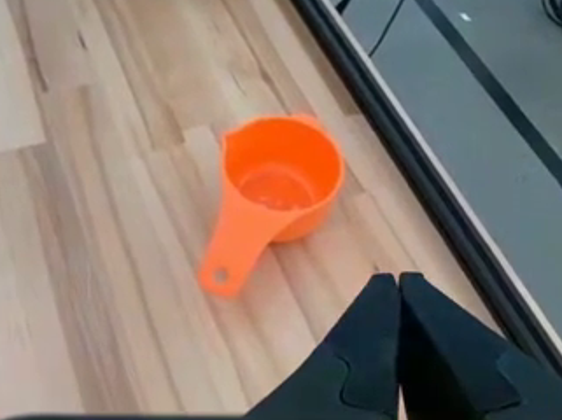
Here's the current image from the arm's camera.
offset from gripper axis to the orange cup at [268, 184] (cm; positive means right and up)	[-7.1, -8.9]
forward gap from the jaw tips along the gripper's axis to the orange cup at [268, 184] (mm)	319
